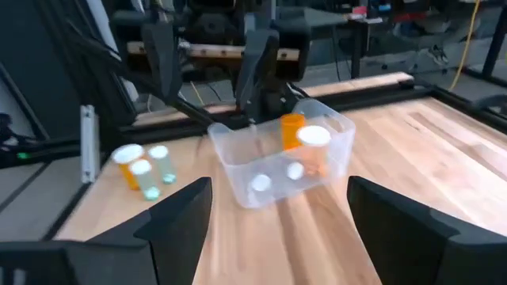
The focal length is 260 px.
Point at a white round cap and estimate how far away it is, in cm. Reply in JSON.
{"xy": [314, 135], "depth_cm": 37.0}
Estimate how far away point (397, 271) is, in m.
0.07
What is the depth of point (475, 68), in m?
2.87
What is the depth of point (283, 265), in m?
0.28
